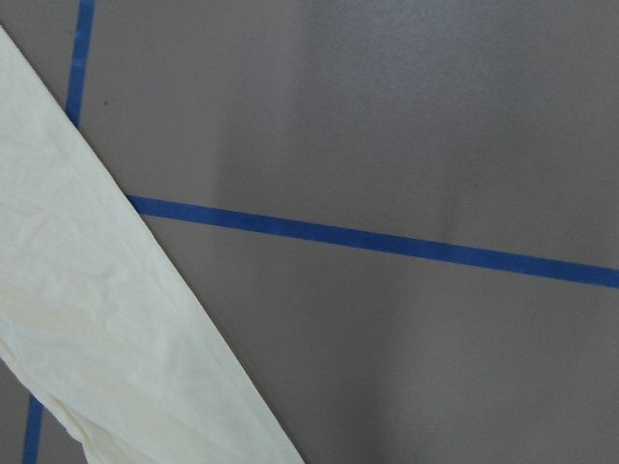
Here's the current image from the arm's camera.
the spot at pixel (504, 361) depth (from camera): 24.1 cm
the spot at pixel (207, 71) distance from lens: 25.7 cm
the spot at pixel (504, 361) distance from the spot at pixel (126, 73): 26.9 cm
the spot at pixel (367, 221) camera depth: 24.8 cm
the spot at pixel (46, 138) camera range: 26.8 cm
